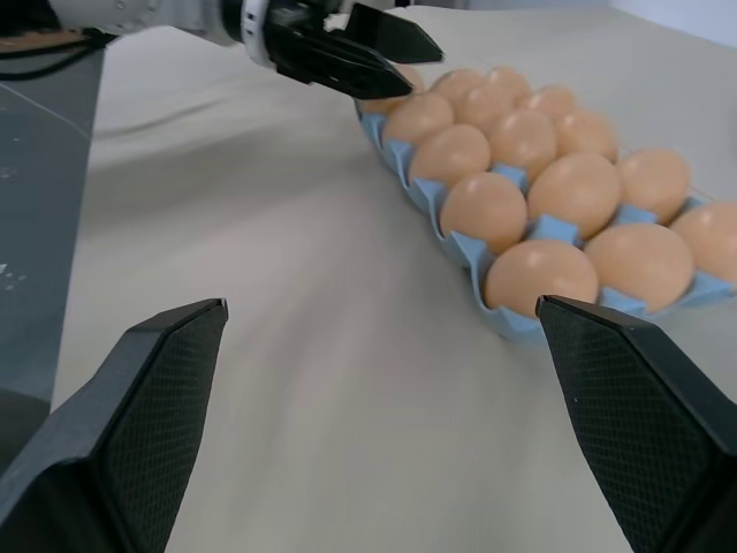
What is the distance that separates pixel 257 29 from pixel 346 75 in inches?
2.17

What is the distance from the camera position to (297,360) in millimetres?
189

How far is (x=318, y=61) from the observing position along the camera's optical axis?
248mm

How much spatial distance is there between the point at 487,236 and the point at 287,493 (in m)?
0.129

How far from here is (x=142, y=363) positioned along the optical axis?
0.217ft

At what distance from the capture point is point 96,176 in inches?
11.31

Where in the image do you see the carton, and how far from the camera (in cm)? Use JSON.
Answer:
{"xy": [460, 248], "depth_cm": 19.8}

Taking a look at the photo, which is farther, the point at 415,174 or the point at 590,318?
the point at 415,174

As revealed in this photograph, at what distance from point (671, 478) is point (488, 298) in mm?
125

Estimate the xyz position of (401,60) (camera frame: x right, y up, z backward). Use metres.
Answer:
(0.025, 0.136, -0.288)

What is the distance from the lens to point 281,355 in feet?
0.624

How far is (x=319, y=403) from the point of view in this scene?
0.571 ft

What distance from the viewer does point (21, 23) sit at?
0.810ft

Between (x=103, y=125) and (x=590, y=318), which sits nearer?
(x=590, y=318)

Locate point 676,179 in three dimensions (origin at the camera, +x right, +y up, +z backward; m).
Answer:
(0.155, 0.047, -0.222)

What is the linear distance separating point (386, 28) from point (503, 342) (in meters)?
0.206

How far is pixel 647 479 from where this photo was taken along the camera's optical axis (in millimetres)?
65

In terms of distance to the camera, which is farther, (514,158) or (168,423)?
(514,158)
